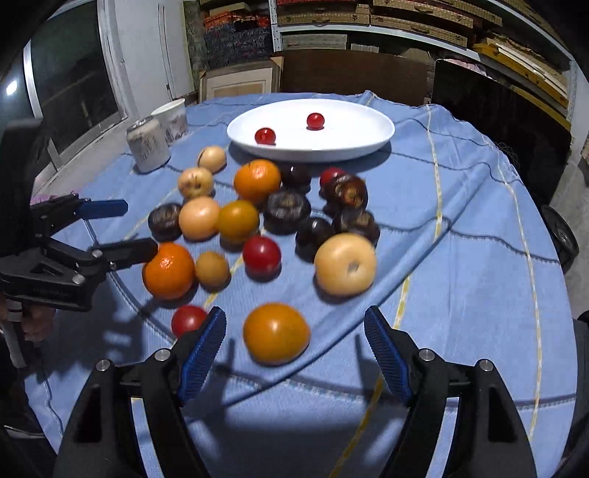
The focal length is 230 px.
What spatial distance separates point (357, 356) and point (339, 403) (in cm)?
3.3

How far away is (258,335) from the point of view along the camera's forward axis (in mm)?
113

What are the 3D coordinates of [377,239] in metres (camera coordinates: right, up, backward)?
(0.066, 0.009, -0.175)

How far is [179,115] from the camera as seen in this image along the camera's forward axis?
0.338 meters

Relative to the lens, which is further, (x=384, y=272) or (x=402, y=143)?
(x=402, y=143)

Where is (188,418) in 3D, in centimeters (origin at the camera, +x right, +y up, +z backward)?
(-7.0, -10.8, -10.4)

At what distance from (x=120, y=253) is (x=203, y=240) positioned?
9.4cm

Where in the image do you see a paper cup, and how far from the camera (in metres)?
[173, 116], 0.329 metres

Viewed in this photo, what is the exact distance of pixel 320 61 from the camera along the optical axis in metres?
0.941

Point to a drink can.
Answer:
(148,145)

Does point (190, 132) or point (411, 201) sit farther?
point (190, 132)

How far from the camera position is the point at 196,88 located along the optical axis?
1.233 meters

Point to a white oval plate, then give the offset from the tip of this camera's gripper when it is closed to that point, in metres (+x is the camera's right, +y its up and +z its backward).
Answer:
[368, 118], offset (0.125, 0.268, -0.203)

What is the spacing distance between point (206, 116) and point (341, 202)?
1.631 ft

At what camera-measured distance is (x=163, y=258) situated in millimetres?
144

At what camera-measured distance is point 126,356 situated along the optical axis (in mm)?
129

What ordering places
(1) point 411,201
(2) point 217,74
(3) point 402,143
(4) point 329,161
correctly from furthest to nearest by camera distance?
(2) point 217,74 > (3) point 402,143 > (4) point 329,161 > (1) point 411,201

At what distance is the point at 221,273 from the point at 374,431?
0.150 m

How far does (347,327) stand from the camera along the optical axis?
5.41 inches

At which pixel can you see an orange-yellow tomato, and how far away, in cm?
(276, 333), 11.2 cm

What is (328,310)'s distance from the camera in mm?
153
